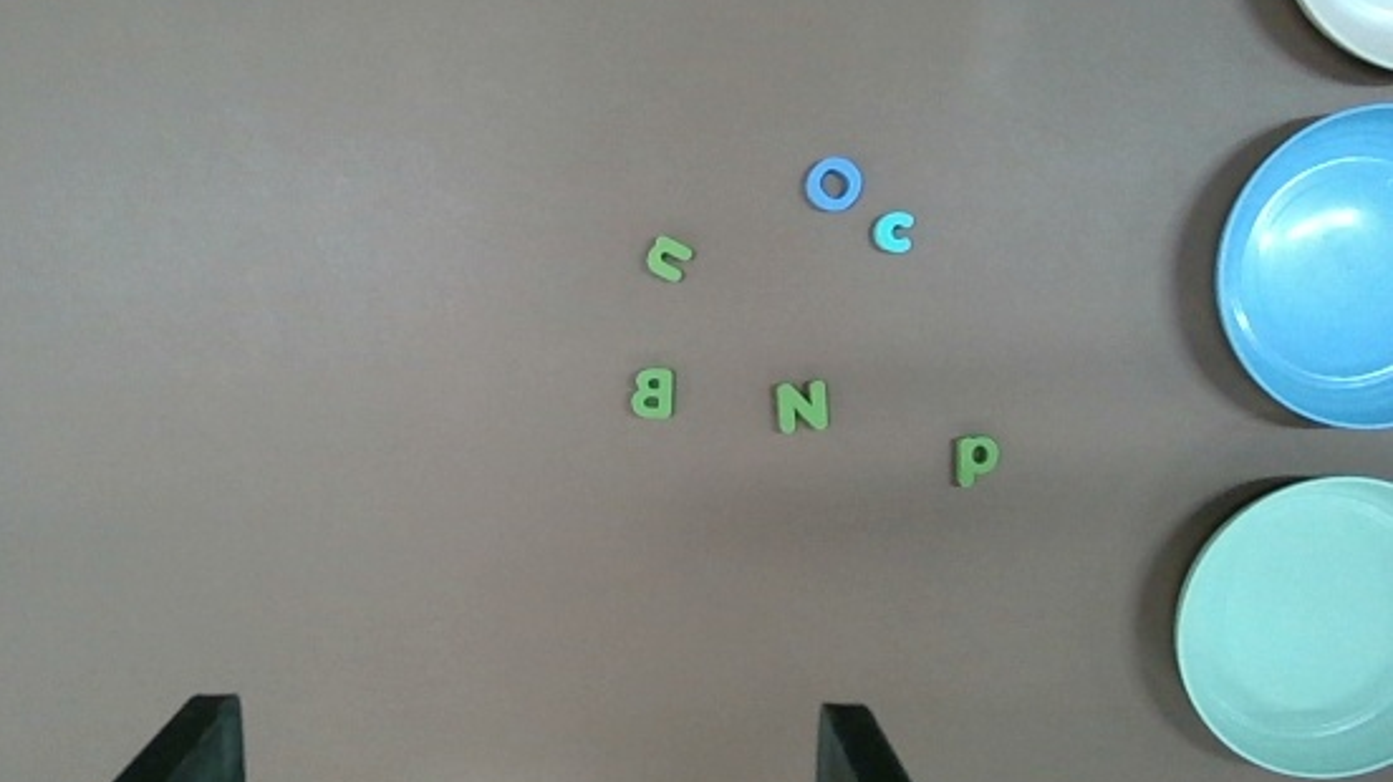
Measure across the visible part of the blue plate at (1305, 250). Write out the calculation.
Physical span ≈ 17.5 cm
Edge pixels: (1304, 132), (1304, 414)
Span in pixels = 414 - 132 = 282 px
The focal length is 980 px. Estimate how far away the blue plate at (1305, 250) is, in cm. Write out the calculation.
Distance = focal length * physical span / span in pixels = 980 * 17.5 / 282 = 60.8 cm
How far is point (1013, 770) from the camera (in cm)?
65.2
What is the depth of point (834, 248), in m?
0.62
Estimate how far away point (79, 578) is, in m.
0.64
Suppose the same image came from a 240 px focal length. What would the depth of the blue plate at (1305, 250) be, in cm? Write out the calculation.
Distance = focal length * physical span / span in pixels = 240 * 17.5 / 282 = 14.9 cm
